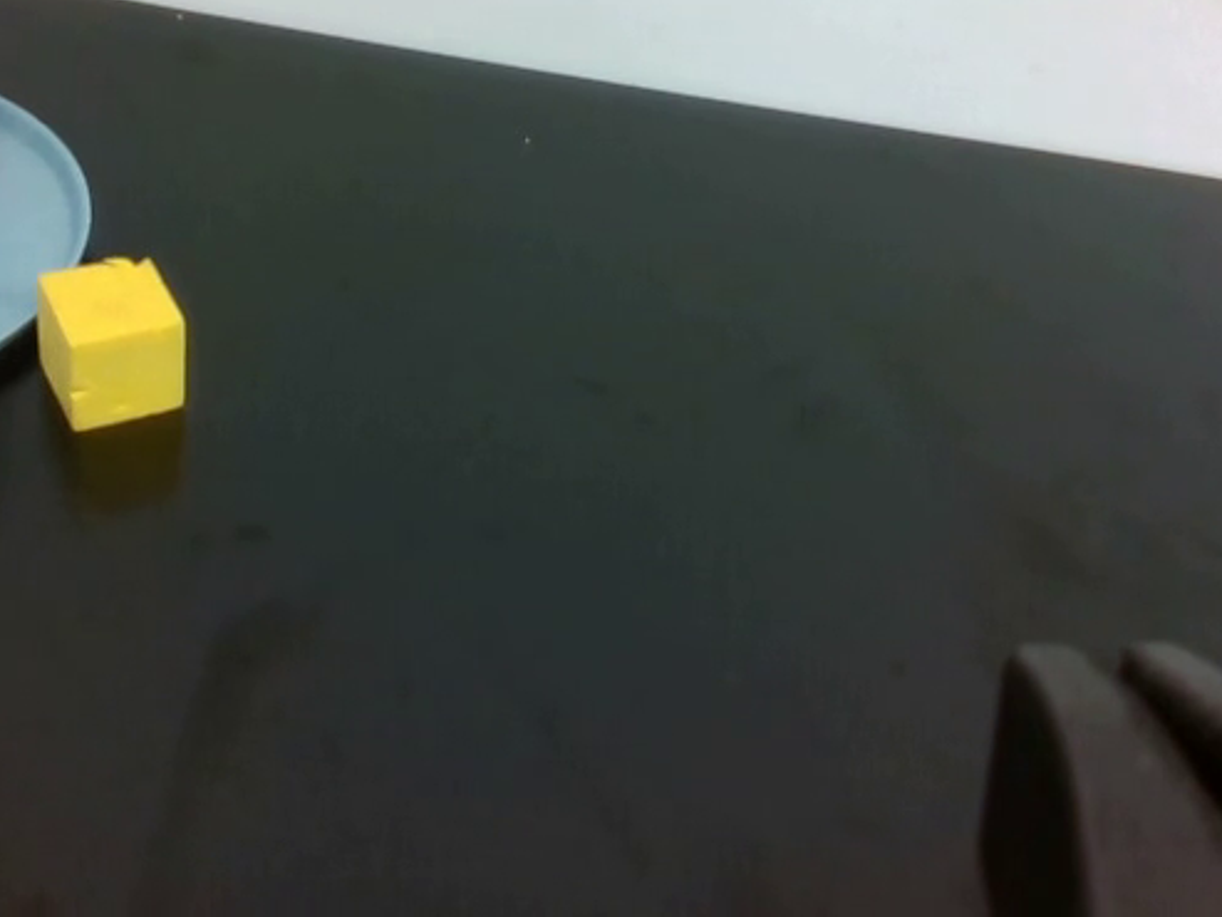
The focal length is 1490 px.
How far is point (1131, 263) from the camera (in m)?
0.457
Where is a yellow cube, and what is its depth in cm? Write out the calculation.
Position in the image: (112, 335)
Opposite edges: (96, 265), (129, 420)
Size in pixels = √((129 - 96)² + (420 - 265)²) = 158 px
Physical size ≈ 3.7 cm
Depth = focal length · physical size / size in pixels = 1490 · 3.7 / 158 = 34.9 cm
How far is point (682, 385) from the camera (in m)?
0.383
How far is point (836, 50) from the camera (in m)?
0.487
